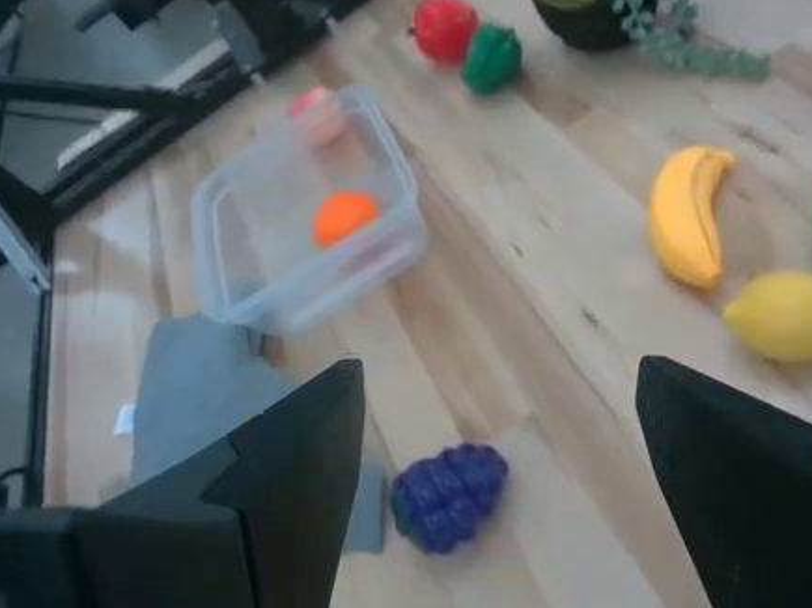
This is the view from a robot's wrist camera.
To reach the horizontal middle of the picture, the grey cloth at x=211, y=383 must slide right.
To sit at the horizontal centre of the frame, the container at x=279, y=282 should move right.
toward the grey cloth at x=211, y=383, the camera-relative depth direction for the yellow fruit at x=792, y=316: farther
